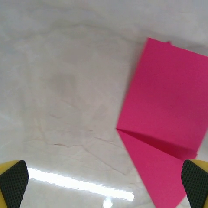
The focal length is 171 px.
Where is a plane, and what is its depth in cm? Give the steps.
Pixel: (174, 99)
Edge pixels: (141, 179), (191, 52)
Size in pixels = sqrt((191 - 141)**2 + (179 - 52)**2) = 136 px
True size ~ 14.7 cm
Distance = focal length * true size / size in pixels = 171 * 14.7 / 136 = 18.5 cm
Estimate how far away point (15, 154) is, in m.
0.158
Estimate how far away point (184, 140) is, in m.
0.182
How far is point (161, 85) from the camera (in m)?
0.176
